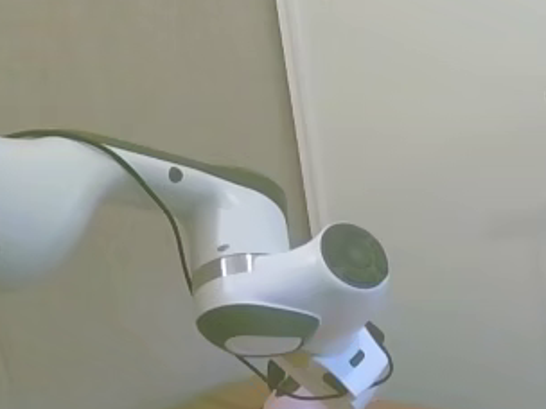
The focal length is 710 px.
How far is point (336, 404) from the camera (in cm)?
79.8
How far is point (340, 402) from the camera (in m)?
0.790
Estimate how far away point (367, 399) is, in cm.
77.6
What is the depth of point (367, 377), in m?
0.747
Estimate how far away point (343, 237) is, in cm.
63.0
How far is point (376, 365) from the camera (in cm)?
75.7
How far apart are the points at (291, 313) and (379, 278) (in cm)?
8.4
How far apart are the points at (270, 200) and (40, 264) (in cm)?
24.1
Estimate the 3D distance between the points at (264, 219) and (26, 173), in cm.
22.8
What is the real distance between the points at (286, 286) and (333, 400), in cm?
22.5
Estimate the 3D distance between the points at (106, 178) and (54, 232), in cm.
8.4
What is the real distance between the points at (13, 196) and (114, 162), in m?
0.116
